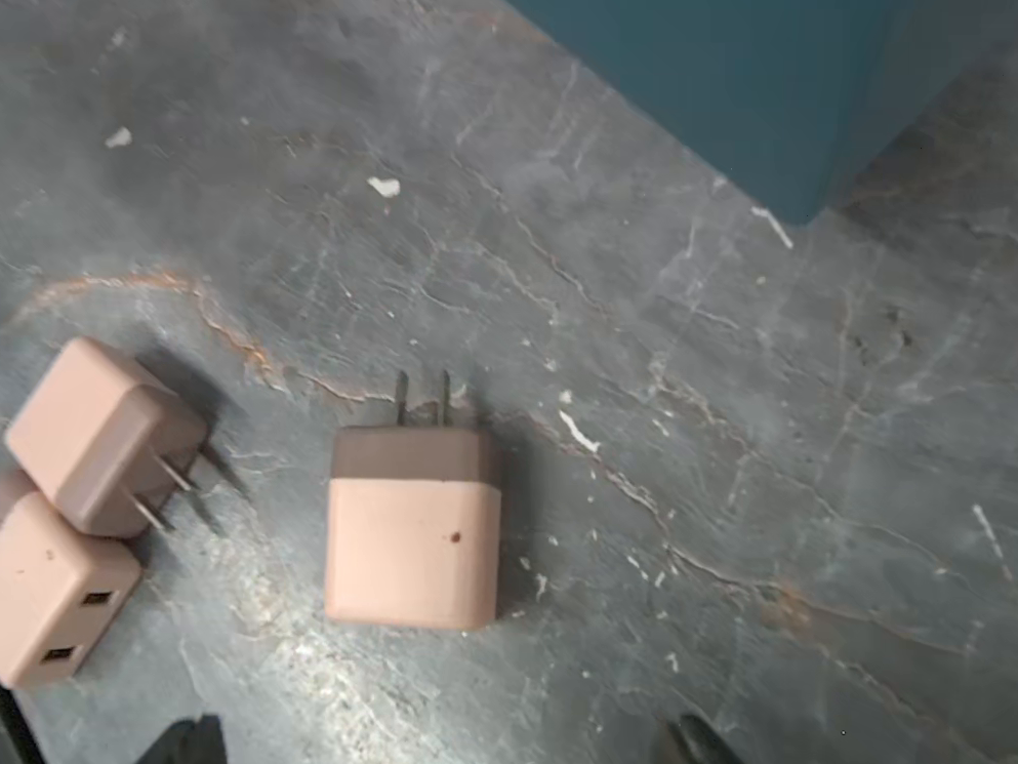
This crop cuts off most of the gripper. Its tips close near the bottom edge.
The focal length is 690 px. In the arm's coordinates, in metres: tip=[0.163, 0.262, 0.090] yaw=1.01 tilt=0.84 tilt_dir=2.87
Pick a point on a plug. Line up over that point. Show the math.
Plug: pixel (408, 524)
Where the gripper would land: (540, 690)
Gap right in the picture ≈ -0.025 m
Gap up in the picture ≈ 0.035 m
Picture right, in the arm's axes = (cos(yaw), sin(yaw)) = (cos(1.01), sin(1.01)) = (0.532, 0.847)
Picture up, in the arm's axes = (-sin(yaw), cos(yaw)) = (-0.847, 0.532)
Move = gap right * picture right + gap up * picture up = -0.025 * (0.532, 0.847) + 0.035 * (-0.847, 0.532) = (-0.043, -0.003) m
New position = tip + move = (0.163, 0.262) + (-0.043, -0.003) = (0.120, 0.259) m
Distance to move = sqrt((-0.043)^2 + (-0.003)^2) = 0.043 m
Lined up before moving (within 0.02 m)? 0.043 >= 0.02, so no
